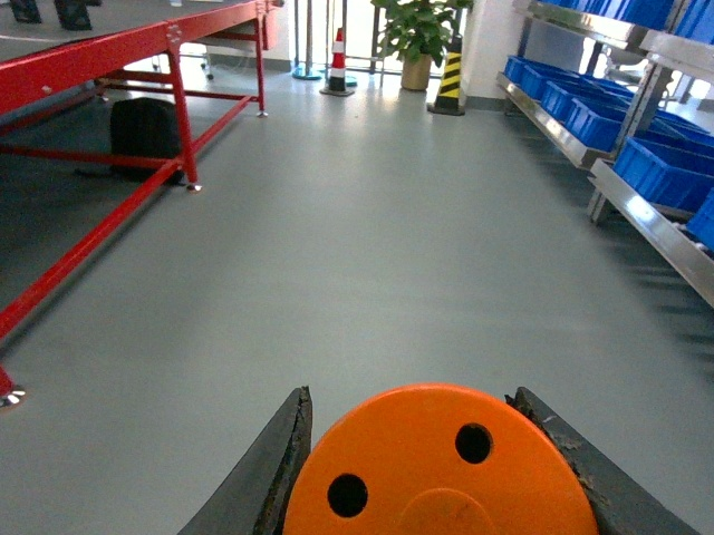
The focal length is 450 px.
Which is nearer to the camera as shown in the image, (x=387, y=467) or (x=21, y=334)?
(x=387, y=467)

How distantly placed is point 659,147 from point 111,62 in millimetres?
2320

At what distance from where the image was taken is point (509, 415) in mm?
68

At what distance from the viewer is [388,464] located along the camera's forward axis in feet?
0.22

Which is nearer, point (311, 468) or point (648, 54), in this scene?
point (311, 468)

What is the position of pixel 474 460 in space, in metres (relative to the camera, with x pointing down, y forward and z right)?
(0.028, 0.068, 0.017)

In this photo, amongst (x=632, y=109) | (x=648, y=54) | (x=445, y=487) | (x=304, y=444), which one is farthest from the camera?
(x=632, y=109)

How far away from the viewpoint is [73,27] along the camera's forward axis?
61.43 inches

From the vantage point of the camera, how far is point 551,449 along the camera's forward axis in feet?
0.24

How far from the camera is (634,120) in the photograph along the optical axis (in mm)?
2145

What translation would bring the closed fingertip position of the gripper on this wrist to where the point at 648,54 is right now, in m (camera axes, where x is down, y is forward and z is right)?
(-0.940, 1.710, 1.166)

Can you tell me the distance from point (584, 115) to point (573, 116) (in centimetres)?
13.2

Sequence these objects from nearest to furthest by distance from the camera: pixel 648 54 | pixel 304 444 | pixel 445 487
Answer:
pixel 445 487 < pixel 304 444 < pixel 648 54

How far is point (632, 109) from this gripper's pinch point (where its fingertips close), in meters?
2.56

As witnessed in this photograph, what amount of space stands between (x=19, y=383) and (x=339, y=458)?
1622 millimetres

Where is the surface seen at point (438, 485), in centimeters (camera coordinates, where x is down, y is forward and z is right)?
(3.1, 6.5, 1.1)

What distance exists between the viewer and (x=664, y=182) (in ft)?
5.92

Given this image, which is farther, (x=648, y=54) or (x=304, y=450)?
(x=648, y=54)

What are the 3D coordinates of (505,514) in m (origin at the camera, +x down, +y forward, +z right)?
(0.035, 0.065, 0.021)

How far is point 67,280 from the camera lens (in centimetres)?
171.9

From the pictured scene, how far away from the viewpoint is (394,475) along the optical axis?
0.215 feet

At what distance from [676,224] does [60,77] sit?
216.5 centimetres

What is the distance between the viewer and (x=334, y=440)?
6.9cm

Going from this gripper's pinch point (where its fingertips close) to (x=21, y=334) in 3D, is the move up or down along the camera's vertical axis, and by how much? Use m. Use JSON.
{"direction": "down", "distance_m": 0.167}

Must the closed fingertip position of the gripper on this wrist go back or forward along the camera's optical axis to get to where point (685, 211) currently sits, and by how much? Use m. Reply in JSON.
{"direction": "forward", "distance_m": 1.758}

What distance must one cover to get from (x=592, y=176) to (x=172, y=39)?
2086 millimetres
